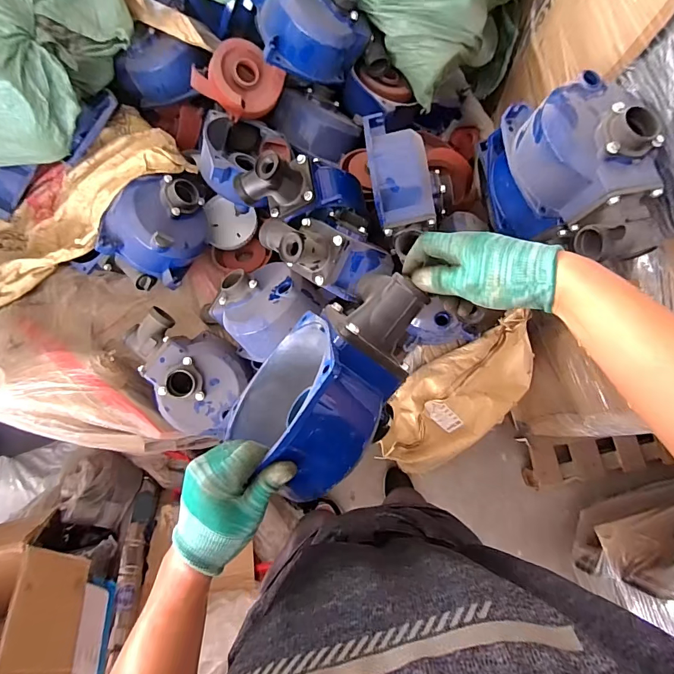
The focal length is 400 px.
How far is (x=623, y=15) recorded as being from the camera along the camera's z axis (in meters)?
0.627

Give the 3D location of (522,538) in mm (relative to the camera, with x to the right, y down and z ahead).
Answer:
(650, 703, 1392)

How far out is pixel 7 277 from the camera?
2.867 ft

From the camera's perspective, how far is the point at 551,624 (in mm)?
253

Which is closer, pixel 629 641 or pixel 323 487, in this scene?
pixel 629 641

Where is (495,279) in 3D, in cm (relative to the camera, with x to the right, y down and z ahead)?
(14.3, -5.2, 35.7)

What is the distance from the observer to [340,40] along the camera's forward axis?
82.3 cm

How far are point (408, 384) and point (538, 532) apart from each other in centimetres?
89.5

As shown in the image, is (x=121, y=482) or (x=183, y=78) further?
(x=121, y=482)

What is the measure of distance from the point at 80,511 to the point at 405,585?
1156 mm

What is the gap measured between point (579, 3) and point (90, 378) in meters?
1.163

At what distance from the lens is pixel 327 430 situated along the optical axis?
0.393 metres

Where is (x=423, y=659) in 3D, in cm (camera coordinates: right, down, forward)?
(5.3, 19.6, 24.3)

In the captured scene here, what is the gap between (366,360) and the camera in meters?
0.427

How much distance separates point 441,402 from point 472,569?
0.572 metres

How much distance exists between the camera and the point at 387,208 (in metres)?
0.716

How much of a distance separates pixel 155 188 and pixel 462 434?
836 mm

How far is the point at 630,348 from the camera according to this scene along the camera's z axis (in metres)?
0.320

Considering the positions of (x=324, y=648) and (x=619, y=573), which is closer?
(x=324, y=648)

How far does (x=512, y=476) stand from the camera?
4.762 ft

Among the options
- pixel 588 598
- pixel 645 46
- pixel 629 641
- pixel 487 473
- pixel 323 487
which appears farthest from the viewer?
pixel 487 473

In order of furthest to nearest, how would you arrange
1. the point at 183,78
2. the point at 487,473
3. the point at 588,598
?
the point at 487,473, the point at 183,78, the point at 588,598

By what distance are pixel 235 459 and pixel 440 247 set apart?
0.289 metres
